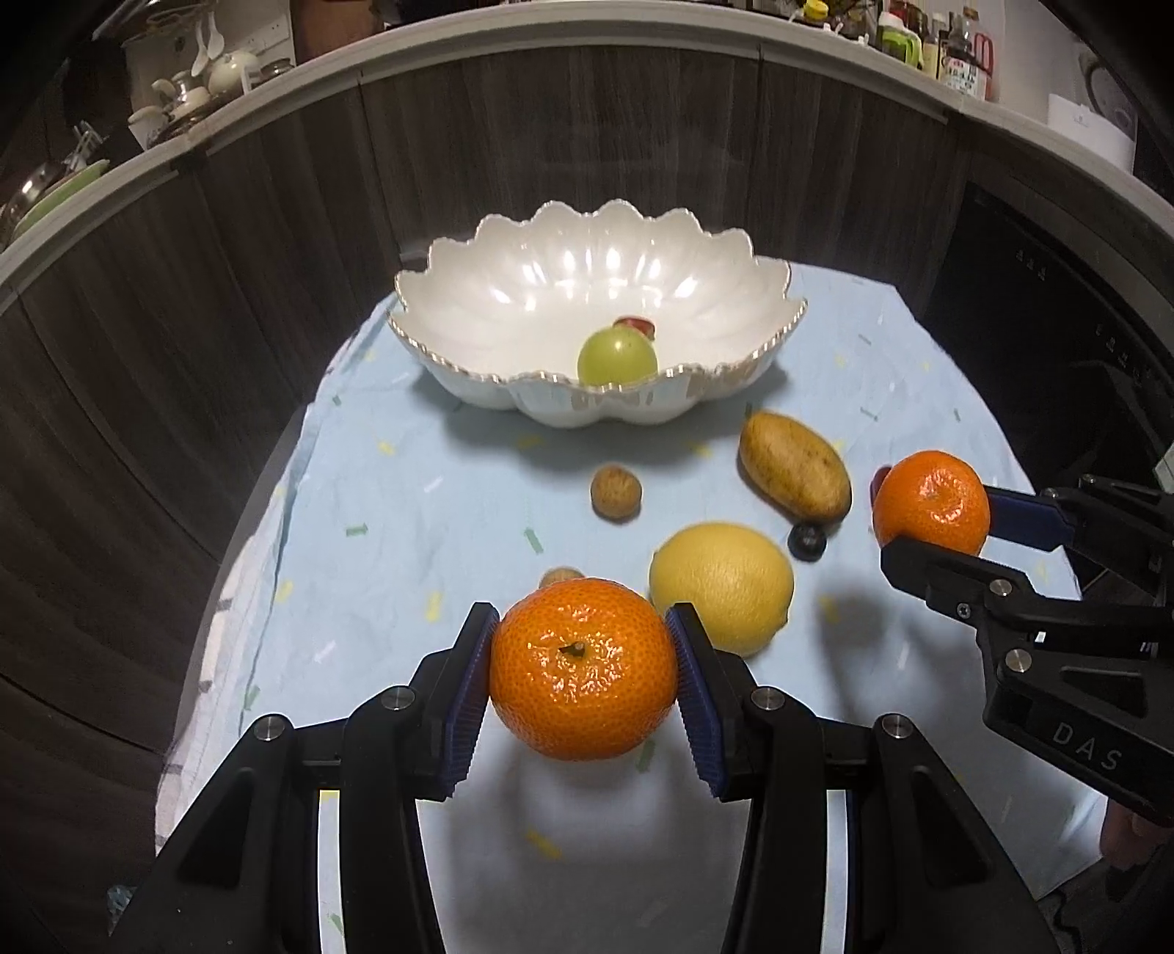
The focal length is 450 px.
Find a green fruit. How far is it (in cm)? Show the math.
Pixel: (617, 357)
Endpoints: (578, 357), (654, 353)
Span in pixels = √((654 − 578)² + (357 − 353)²) = 76 px
Actual span ≈ 4.4 cm
Depth = focal length × actual span / span in pixels = 450 × 4.4 / 76 = 26.1 cm
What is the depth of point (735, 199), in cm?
56.4
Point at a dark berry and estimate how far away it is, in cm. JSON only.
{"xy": [808, 542], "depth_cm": 20.8}
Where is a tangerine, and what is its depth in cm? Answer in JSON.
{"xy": [584, 672], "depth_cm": 8.9}
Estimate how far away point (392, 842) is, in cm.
4.2
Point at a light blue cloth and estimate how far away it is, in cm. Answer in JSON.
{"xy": [412, 529], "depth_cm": 23.0}
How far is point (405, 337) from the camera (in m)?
0.237
